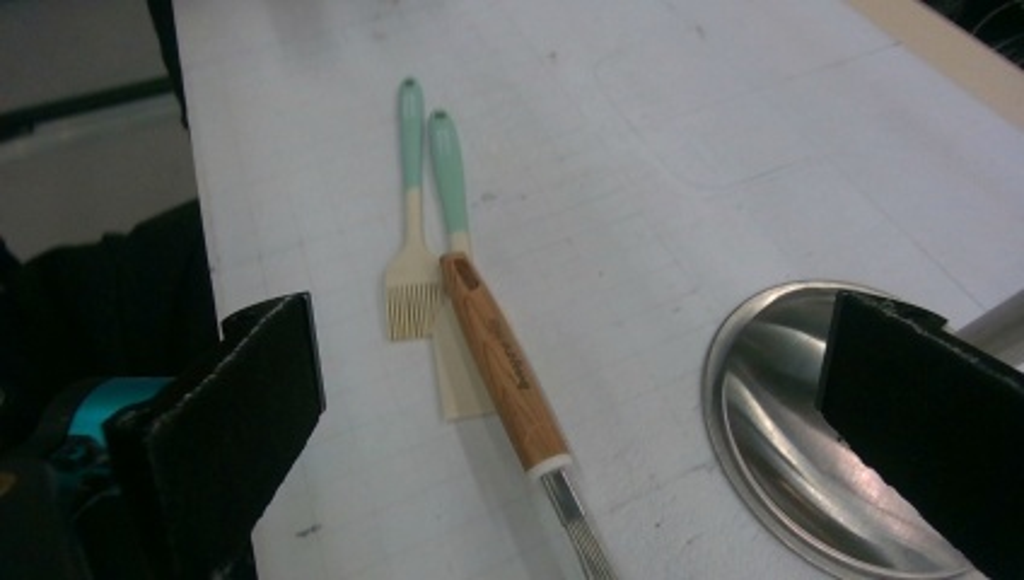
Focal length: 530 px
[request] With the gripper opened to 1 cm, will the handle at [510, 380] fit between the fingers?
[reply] no
